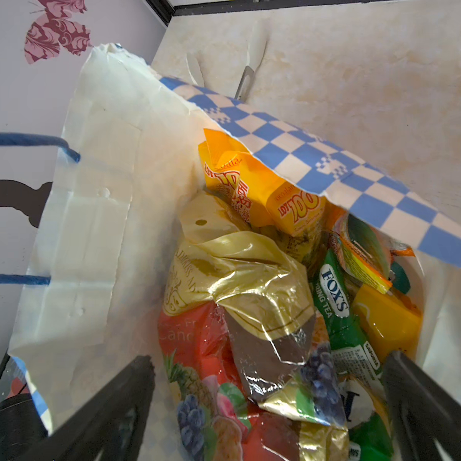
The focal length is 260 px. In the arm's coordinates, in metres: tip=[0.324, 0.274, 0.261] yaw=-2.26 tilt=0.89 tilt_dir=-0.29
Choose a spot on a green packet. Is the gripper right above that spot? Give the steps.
Green packet: at (353, 354)
Where the gripper would land: (322, 342)
Offset right in the image ≈ 0.010 m
Offset up in the image ≈ -0.014 m
Image right, in the arm's axes = (cos(yaw), sin(yaw)) = (cos(-2.26), sin(-2.26)) = (-0.636, -0.772)
Image up, in the arm's axes = (-sin(yaw), cos(yaw)) = (0.772, -0.636)
Move = offset right × image right + offset up × image up = 0.010 × (-0.636, -0.772) + (-0.014) × (0.772, -0.636) = (-0.017, 0.001) m
New position = tip + move = (0.324, 0.274) + (-0.017, 0.001) = (0.307, 0.275) m
Length of the move = √((-0.017)² + 0.001²) = 0.017 m
Lined up (within 0.02 m)? 0.017 < 0.02, so yes
